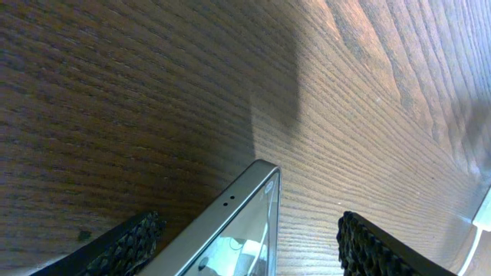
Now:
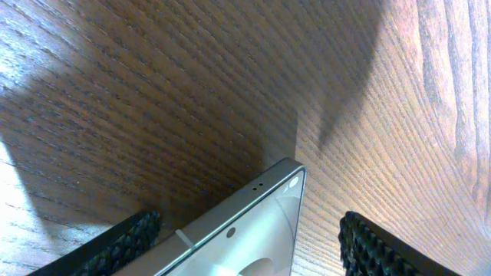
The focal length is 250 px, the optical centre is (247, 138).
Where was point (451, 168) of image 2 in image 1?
[403, 118]
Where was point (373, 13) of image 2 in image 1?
out of view
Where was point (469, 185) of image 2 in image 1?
[428, 129]
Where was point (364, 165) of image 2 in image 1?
[307, 141]
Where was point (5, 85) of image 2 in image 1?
out of view
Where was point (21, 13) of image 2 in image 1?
out of view
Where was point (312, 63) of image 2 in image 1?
[201, 49]
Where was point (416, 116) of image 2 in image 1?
[346, 76]
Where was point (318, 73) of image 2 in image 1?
[213, 58]
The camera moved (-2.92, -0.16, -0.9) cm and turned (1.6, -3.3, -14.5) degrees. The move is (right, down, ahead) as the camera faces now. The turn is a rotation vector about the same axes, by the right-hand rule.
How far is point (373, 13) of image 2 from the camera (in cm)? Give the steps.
Same point in image 1: out of view, so can't triangulate
Estimated depth ≈ 10.1 cm
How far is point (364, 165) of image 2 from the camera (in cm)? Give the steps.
Same point in image 1: (307, 141)
Lens distortion: small
Corrected for the turn = (307, 141) rotated by (-1.6, 3.3, 14.5) degrees = (319, 165)
Shift in x = 319 − 364 = -45 px
Pixels from centre = 319 − 247 = 72 px
Depth = (focal length × move right − pixels from centre × move ahead) ÷ shift = (250 × (-2.92) − 72 × (-0.9)) ÷ (-45) = (-730 − (-64.8)) ÷ (-45) = -665.2 ÷ (-45) = 14.8 cm
